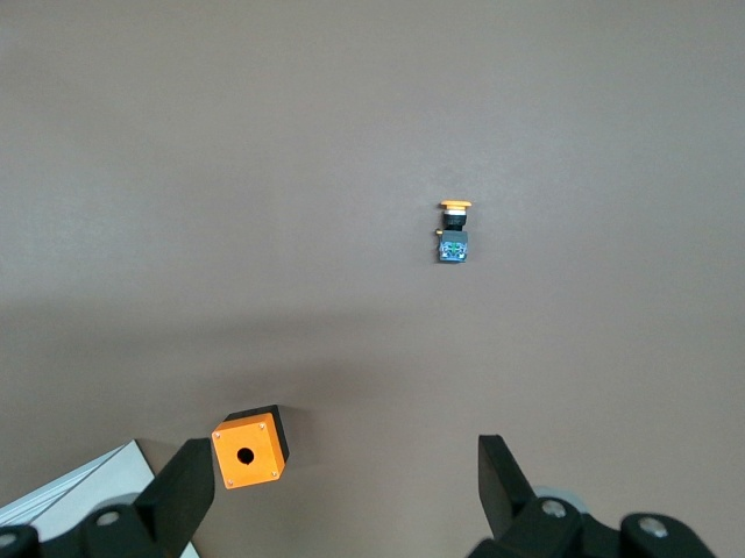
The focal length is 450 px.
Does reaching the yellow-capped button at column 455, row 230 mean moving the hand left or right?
right

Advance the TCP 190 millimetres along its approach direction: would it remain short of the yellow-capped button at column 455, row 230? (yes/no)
yes

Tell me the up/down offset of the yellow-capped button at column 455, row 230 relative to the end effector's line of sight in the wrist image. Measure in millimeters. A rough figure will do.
up by 75 millimetres

